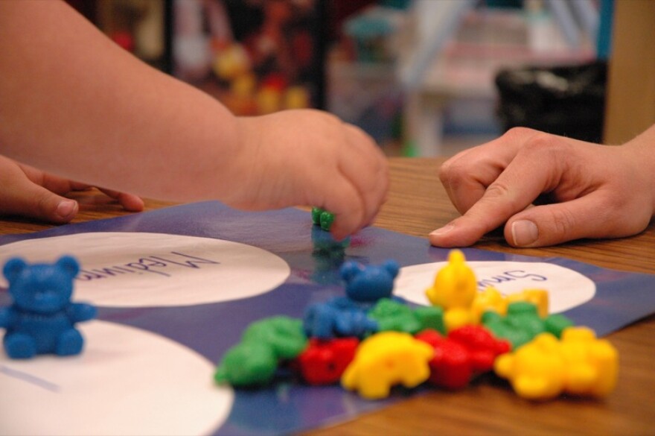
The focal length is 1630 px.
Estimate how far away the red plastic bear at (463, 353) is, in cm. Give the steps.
Edge pixels: (421, 340), (505, 340)
True size ≈ 3.1 cm
Apparent size = 505 - 421 = 84 px
Distance from the camera = focal length × true size / apparent size = 1630 × 3.1 / 84 = 60.2 cm
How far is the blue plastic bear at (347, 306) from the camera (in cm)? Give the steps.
Edge pixels: (307, 335), (398, 264)
True size ≈ 4.5 cm
Apparent size = √((398 - 307)² + (335 - 264)²) = 115 px
Distance from the camera = focal length × true size / apparent size = 1630 × 4.5 / 115 = 63.8 cm
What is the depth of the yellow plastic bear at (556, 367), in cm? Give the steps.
Edge pixels: (494, 365), (619, 360)
True size ≈ 4.6 cm
Apparent size = √((619 - 494)² + (365 - 360)²) = 125 px
Distance from the camera = focal length × true size / apparent size = 1630 × 4.6 / 125 = 60.0 cm
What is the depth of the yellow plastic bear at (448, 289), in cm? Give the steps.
Edge pixels: (452, 250), (452, 329)
True size ≈ 3.1 cm
Apparent size = 329 - 250 = 79 px
Distance from the camera = focal length × true size / apparent size = 1630 × 3.1 / 79 = 64.0 cm
